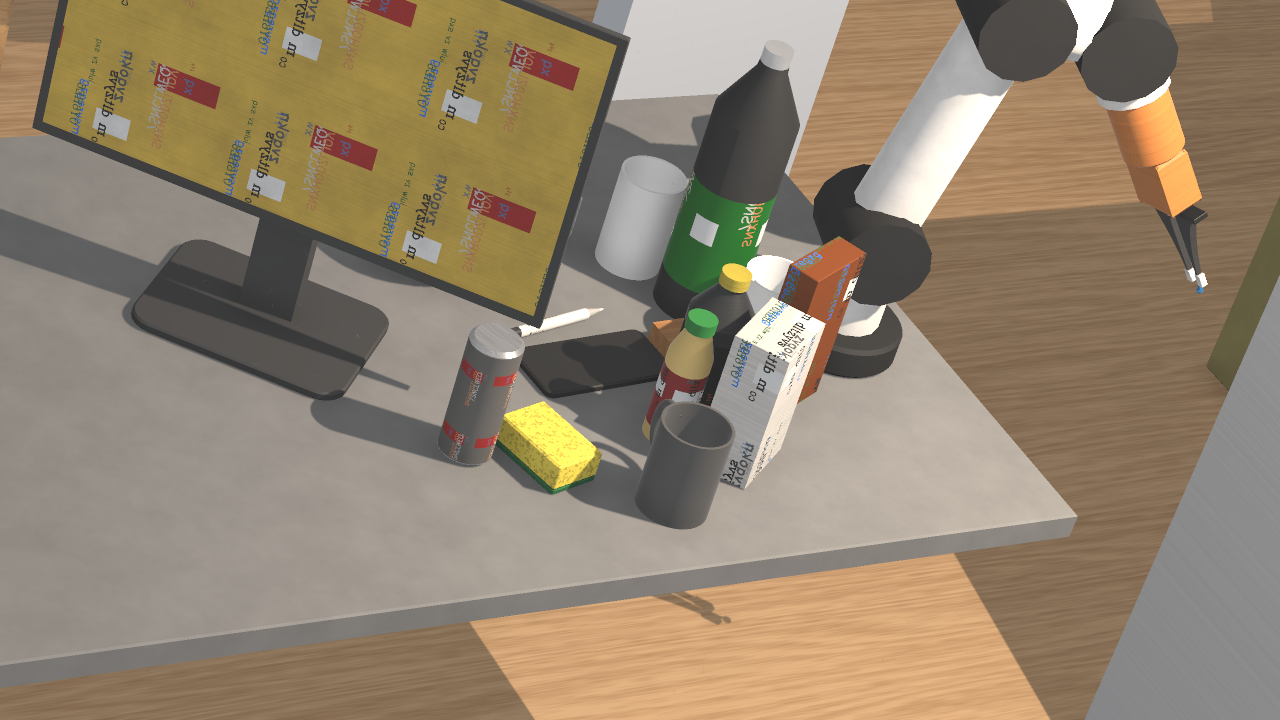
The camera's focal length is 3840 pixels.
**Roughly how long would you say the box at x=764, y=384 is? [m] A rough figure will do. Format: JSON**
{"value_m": 0.2}

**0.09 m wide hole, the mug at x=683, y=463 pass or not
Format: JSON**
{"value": true}

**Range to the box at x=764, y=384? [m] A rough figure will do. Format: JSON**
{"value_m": 3.6}

